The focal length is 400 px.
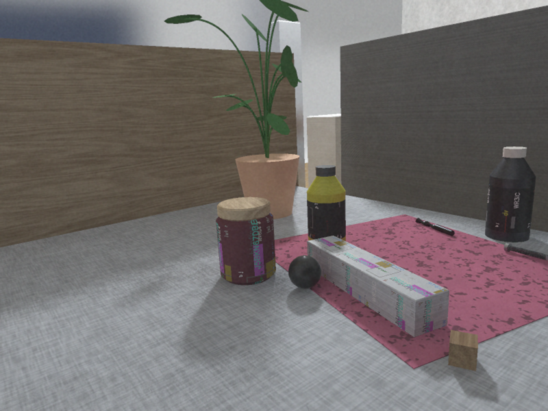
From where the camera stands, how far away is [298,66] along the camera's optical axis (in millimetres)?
2149

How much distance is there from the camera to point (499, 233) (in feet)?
1.992

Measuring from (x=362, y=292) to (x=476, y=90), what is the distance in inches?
26.19

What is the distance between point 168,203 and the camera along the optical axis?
2.898ft

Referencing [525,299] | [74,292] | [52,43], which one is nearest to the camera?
[525,299]

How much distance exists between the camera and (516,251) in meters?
0.550

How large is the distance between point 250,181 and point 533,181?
465mm

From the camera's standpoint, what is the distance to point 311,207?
60.1cm

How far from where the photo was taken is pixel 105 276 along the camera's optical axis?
55.2 cm

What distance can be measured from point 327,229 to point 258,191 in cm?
21.4

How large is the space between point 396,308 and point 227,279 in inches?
8.40

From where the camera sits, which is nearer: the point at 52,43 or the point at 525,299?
the point at 525,299

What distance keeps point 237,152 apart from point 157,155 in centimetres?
20.1

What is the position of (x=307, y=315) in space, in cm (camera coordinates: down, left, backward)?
(11.6, -3.6, -42.2)

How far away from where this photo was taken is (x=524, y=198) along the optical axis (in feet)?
1.914

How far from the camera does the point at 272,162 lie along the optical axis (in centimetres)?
74.4

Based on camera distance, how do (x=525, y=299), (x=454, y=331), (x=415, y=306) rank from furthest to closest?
(x=525, y=299) → (x=415, y=306) → (x=454, y=331)

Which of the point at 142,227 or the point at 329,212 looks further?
the point at 142,227

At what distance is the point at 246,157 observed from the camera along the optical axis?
82.0cm

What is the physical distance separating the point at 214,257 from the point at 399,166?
66.4 cm

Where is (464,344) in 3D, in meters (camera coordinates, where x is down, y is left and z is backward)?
(0.112, -0.154, -0.323)

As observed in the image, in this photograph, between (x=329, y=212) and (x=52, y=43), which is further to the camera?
(x=52, y=43)

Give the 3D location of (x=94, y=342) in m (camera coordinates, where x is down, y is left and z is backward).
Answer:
(0.135, 0.176, -0.391)
